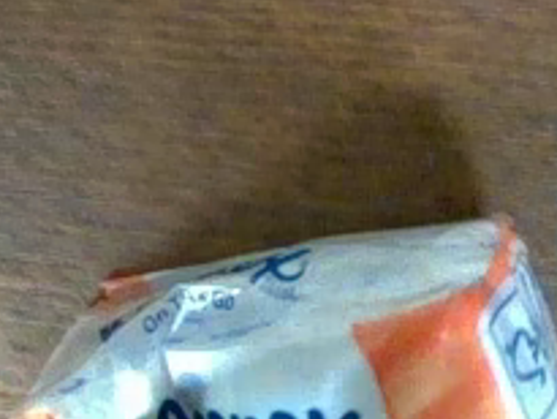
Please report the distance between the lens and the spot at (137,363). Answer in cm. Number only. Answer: 8.8
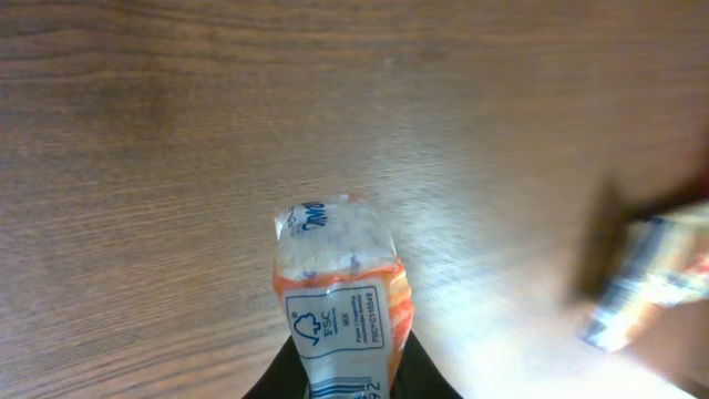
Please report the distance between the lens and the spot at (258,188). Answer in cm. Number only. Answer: 17.9
